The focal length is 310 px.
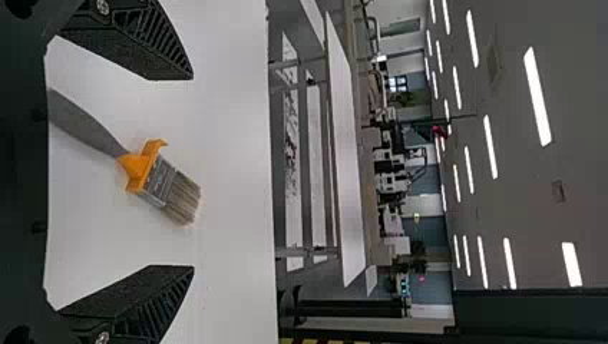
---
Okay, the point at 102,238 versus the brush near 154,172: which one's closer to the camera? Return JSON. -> {"answer": "point at 102,238"}
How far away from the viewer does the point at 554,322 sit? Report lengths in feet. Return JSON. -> {"answer_ft": 4.3}
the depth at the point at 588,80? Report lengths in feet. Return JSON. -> {"answer_ft": 9.6}
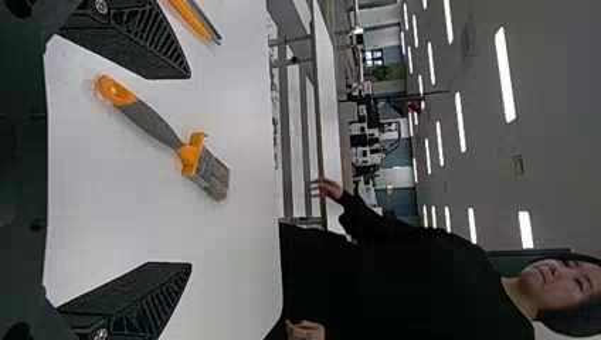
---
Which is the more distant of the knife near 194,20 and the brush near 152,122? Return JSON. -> {"answer": "knife"}
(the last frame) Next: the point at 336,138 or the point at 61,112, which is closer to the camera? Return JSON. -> {"answer": "point at 61,112"}
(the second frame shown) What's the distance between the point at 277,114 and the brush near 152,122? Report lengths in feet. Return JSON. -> {"answer_ft": 9.5}
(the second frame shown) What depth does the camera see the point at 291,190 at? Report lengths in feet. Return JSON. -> {"answer_ft": 11.2}
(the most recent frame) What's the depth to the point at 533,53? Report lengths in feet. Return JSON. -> {"answer_ft": 11.2}
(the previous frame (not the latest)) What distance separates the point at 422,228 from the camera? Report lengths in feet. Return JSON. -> {"answer_ft": 40.9}
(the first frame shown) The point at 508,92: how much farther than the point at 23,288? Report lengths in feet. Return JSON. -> {"answer_ft": 16.2}
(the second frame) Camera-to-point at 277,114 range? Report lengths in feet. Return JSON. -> {"answer_ft": 10.3}
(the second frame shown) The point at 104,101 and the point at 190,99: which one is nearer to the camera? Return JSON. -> {"answer": "point at 104,101"}
